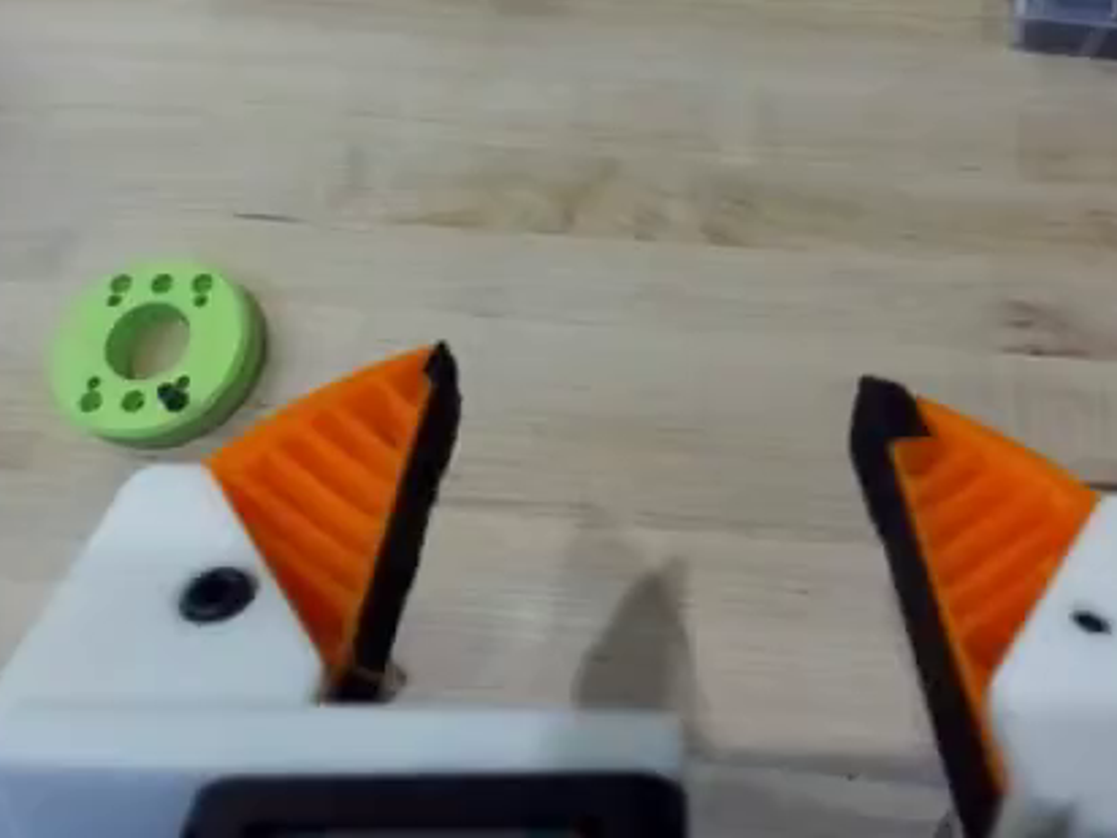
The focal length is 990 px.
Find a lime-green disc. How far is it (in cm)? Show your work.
Pixel: (136, 408)
Edge pixels: (52, 353), (261, 353)
Apparent size = 261 - 52 = 209 px
Physical size ≈ 9.1 cm
Distance = focal length · physical size / apparent size = 990 · 9.1 / 209 = 43.1 cm
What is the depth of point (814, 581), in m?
0.40
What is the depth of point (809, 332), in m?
0.45
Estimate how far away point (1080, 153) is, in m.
0.48
